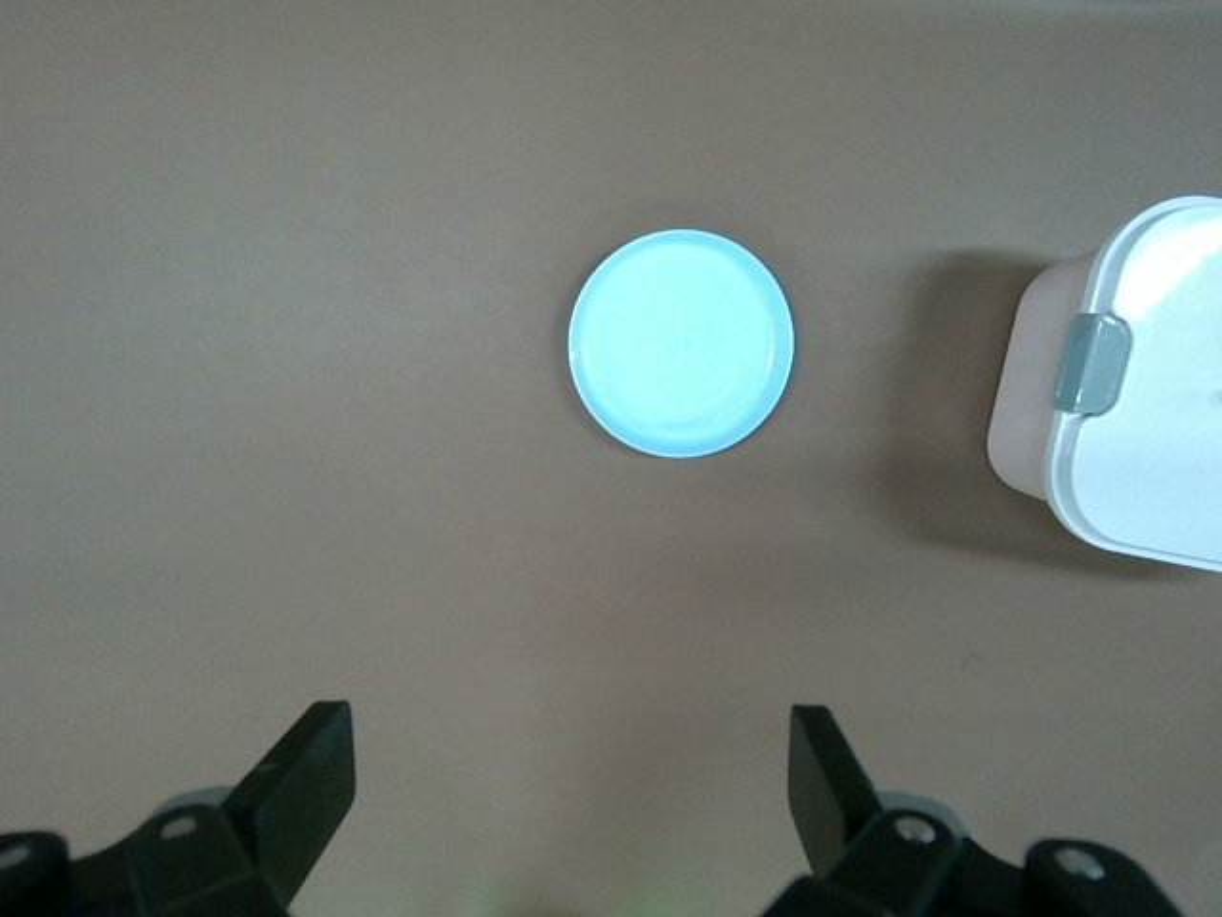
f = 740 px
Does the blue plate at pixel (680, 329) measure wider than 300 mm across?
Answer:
nope
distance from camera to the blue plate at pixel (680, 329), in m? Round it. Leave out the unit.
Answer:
0.62
